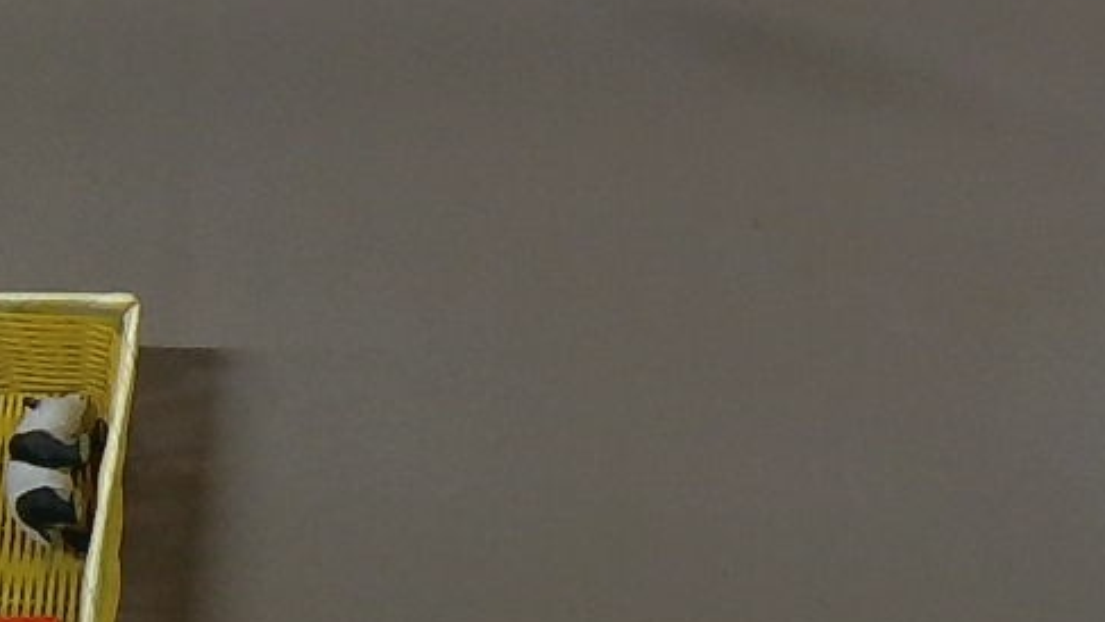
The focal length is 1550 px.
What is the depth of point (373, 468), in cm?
88.4
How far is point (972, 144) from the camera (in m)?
0.914
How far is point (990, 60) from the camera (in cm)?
91.6
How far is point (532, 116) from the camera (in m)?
0.913
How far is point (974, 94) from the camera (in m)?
0.915
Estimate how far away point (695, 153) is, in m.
0.907
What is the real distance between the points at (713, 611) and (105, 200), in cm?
42.3
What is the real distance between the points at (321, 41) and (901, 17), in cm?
34.4
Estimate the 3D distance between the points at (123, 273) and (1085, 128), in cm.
56.4
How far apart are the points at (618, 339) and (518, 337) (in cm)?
5.7
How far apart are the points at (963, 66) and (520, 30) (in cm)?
26.3
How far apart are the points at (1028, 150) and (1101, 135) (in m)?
0.043
